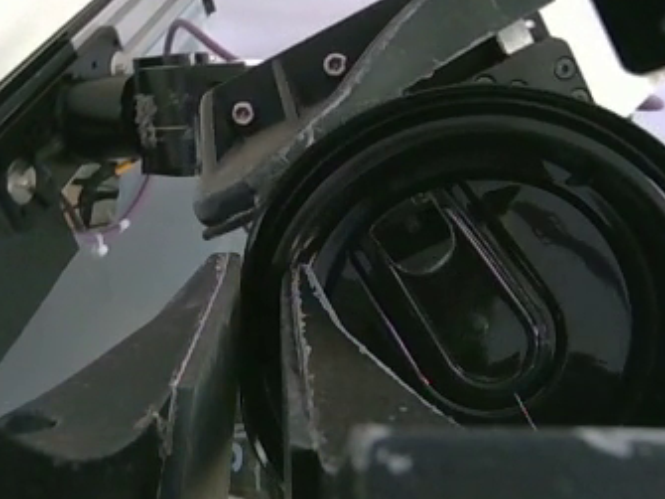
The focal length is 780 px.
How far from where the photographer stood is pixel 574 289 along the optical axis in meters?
0.149

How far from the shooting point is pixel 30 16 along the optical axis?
1.747 feet

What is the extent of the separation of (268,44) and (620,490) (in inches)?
33.75

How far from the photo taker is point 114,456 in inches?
1.57

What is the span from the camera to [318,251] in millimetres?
148

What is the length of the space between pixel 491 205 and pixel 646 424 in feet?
0.156

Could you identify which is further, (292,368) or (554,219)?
(554,219)

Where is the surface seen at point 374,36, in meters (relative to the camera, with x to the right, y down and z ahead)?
(0.012, -0.060, 0.218)

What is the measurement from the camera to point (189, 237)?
0.796 metres

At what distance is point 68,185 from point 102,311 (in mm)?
119

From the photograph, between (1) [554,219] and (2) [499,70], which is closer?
(1) [554,219]

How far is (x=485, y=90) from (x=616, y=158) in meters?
0.026

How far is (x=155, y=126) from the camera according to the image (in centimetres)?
49.9

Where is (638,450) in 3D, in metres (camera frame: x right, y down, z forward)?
(0.013, 0.008, 0.034)

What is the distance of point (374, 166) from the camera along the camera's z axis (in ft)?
0.474

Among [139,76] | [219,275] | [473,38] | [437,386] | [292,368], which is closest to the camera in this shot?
[292,368]

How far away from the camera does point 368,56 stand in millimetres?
193

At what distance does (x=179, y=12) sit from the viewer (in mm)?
766

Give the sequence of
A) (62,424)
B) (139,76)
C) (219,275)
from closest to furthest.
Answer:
(62,424) → (219,275) → (139,76)

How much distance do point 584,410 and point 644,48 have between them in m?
0.132

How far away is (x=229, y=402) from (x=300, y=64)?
15.6 centimetres

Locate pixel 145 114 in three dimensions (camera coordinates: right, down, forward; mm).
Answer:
(-123, -89, 503)

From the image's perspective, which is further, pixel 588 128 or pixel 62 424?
pixel 588 128
